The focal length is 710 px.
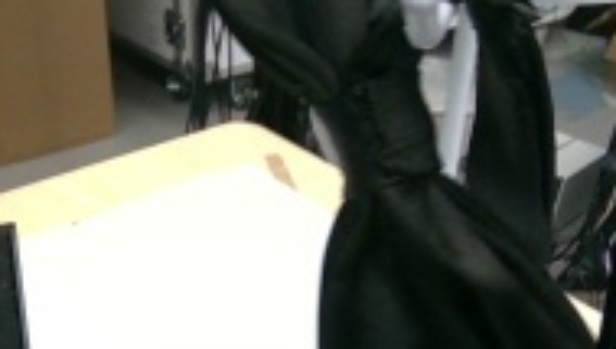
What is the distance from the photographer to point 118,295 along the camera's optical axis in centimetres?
36.5

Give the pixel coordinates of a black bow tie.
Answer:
(428, 318)

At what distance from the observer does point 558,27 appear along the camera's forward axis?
10.398 ft

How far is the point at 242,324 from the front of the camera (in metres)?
0.350

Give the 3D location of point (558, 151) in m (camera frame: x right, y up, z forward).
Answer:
(0.582, 0.049, 1.732)

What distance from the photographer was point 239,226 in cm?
43.0

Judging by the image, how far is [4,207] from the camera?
0.460m

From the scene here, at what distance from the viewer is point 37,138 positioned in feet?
6.124

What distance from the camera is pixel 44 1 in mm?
1733

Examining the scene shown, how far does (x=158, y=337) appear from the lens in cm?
33.7

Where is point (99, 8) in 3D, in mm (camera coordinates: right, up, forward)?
(-543, 430, 1833)

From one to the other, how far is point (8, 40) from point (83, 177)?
138.2 cm
